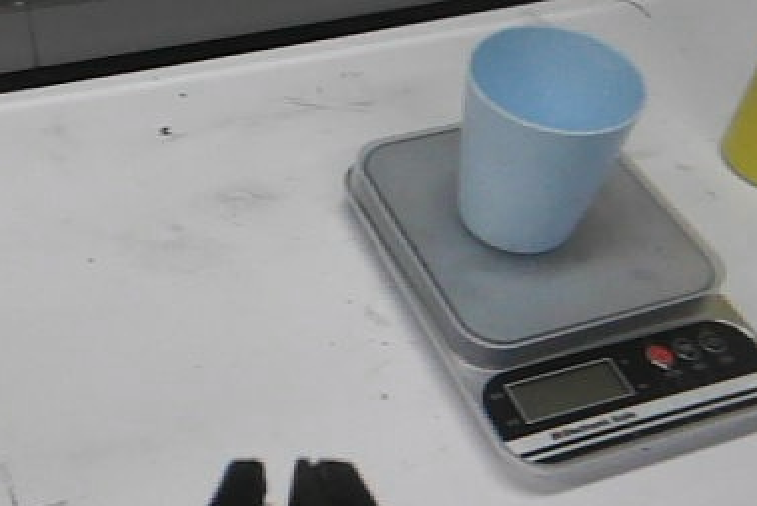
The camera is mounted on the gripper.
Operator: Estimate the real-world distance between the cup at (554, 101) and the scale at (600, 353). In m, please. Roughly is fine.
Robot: My estimate is 0.12 m.
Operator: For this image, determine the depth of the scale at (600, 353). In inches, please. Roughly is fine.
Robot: Somewhere near 18 in.
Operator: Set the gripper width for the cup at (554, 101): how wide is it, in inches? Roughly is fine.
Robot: The cup at (554, 101): about 3 in.
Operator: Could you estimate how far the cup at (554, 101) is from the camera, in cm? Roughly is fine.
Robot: Maybe 45 cm.
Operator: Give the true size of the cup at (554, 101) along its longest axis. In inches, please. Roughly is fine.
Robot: Around 4 in, longest side.
